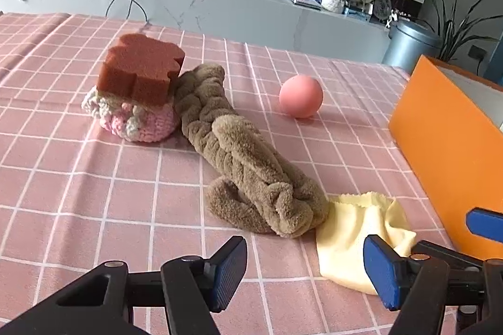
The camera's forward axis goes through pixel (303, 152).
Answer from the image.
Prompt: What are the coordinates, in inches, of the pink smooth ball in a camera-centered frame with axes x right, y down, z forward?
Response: -0.1, -2.8, 15.7

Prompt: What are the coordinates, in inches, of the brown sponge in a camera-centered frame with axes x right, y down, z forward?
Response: -5.6, -3.0, 10.6

